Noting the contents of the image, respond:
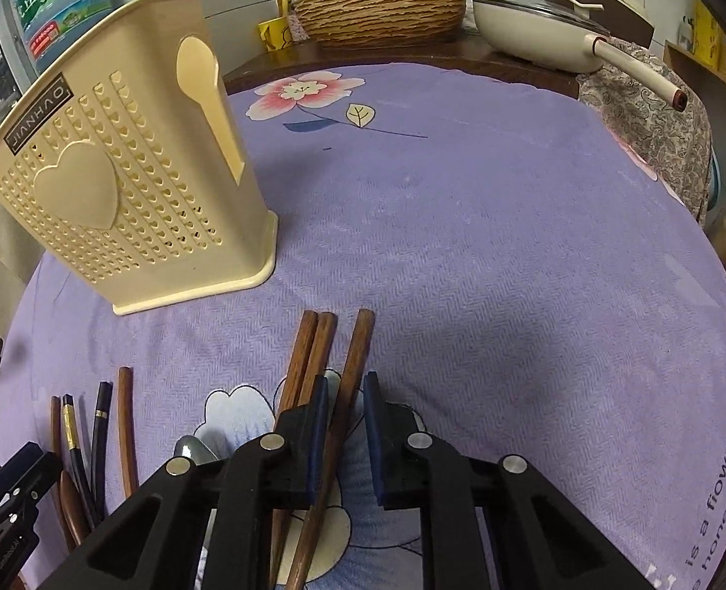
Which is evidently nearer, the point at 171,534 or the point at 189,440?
the point at 171,534

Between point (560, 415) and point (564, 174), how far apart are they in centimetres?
17.3

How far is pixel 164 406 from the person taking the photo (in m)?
0.132

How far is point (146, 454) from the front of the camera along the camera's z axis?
0.386 ft

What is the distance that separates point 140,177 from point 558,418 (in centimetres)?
20.1

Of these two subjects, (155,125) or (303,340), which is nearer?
(155,125)

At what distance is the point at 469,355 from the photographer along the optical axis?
0.129 metres

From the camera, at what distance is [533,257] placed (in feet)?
0.492

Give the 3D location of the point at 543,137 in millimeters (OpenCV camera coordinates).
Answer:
(159, -137, 211)

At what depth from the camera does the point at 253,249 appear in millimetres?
158

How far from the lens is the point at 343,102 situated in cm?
29.9

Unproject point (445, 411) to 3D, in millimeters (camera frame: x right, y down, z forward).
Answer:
(34, 47, 117)

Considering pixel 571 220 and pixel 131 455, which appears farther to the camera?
pixel 571 220

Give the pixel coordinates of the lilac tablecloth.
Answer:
[474,245]

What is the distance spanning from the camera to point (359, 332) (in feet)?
0.460

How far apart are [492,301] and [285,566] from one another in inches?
5.96

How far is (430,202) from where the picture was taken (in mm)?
185

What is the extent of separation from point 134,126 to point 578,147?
300 mm
